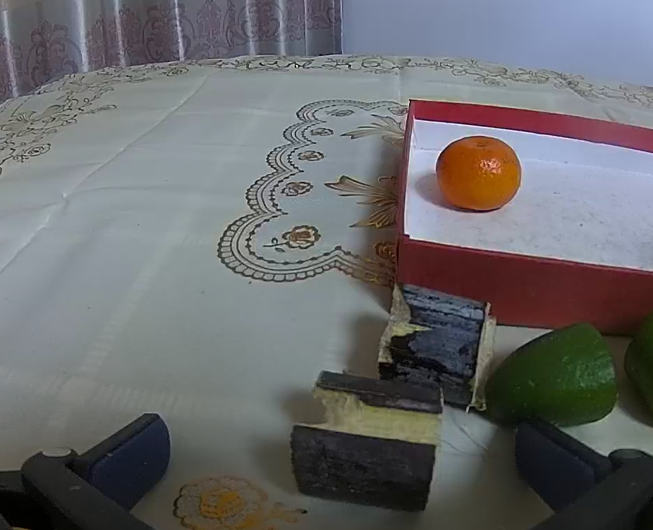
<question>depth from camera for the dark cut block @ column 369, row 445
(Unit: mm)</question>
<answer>roughly 116 millimeters</answer>
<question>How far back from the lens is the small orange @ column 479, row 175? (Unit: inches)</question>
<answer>roughly 9.9 inches</answer>
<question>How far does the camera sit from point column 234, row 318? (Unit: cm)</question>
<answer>roughly 20.0 centimeters</answer>
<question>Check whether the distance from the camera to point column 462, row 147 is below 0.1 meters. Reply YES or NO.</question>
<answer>NO</answer>
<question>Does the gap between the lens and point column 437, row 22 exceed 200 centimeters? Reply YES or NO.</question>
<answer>NO</answer>
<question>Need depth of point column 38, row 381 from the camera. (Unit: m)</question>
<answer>roughly 0.169 meters</answer>
